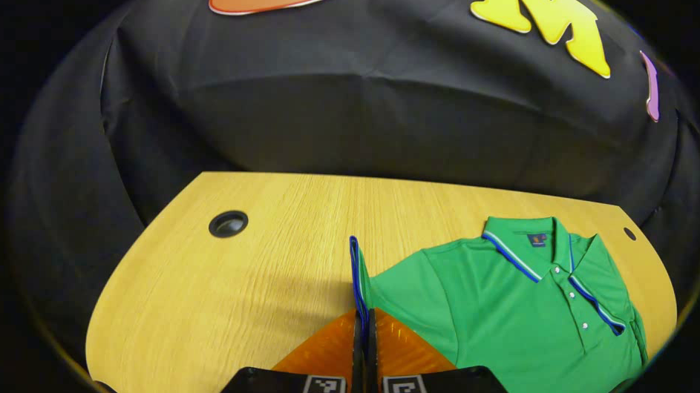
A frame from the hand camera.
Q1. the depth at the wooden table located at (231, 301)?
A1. Around 6.5 inches.

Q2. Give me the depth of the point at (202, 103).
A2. Roughly 12.0 inches.

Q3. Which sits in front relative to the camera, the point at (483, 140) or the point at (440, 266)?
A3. The point at (440, 266) is nearer.

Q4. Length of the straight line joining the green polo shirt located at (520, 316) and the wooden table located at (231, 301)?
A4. 10.1 inches or so.

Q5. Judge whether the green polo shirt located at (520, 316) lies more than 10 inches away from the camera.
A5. No.

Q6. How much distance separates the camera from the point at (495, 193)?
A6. Roughly 13.7 inches from the viewpoint.

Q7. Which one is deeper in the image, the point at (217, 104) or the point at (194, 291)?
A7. The point at (217, 104), it's more distant.

